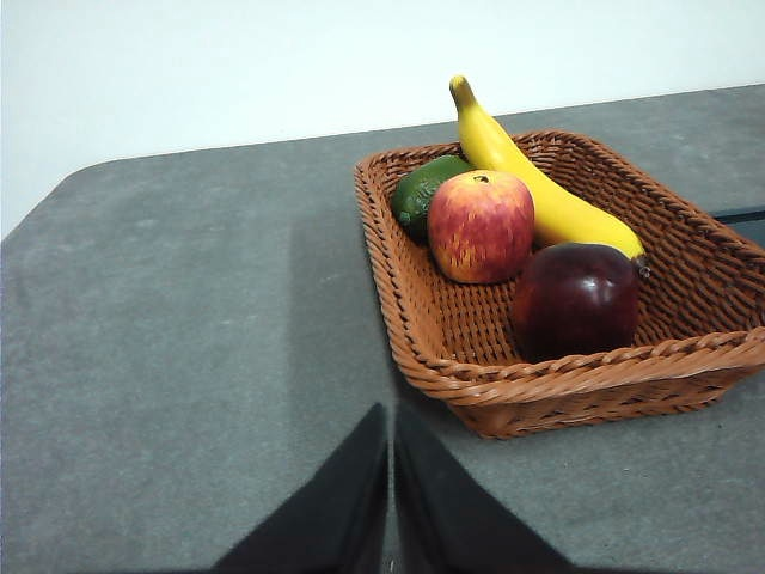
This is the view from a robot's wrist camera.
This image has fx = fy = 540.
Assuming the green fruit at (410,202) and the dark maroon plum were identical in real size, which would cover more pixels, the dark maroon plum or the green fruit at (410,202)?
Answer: the dark maroon plum
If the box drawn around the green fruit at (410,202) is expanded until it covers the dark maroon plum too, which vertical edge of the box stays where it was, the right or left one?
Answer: left
